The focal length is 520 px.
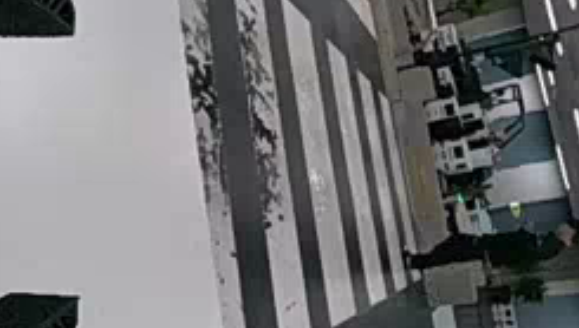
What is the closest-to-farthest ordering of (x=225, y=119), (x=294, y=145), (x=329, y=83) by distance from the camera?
1. (x=225, y=119)
2. (x=294, y=145)
3. (x=329, y=83)

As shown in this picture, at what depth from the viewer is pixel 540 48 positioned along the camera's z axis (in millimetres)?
6080

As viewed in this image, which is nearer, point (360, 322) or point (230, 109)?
point (230, 109)

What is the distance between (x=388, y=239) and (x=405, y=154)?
203.3cm

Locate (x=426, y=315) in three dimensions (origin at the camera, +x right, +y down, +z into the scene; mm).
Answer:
(1577, 1759, 6039)

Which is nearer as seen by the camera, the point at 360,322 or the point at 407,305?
the point at 360,322

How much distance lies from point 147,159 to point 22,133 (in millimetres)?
171

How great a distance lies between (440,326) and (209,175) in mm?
5561

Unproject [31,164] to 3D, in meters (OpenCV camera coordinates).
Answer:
(-0.229, 0.000, 0.443)

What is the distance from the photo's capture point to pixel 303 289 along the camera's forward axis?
2.891 metres

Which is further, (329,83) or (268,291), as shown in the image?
(329,83)

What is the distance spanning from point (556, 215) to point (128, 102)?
49.970 ft

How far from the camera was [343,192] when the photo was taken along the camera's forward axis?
3991mm

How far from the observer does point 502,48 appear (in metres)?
6.273

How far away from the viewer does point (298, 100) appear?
11.325ft

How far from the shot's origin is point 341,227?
12.248 ft

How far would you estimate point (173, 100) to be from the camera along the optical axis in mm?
667

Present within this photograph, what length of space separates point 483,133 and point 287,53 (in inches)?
276.41

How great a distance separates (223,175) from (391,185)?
3.609 metres

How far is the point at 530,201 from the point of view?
46.939 ft

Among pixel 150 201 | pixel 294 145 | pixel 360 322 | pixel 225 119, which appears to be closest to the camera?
pixel 150 201

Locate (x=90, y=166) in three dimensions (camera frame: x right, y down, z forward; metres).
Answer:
(-0.202, 0.003, 0.509)

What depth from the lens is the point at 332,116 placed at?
161.17 inches
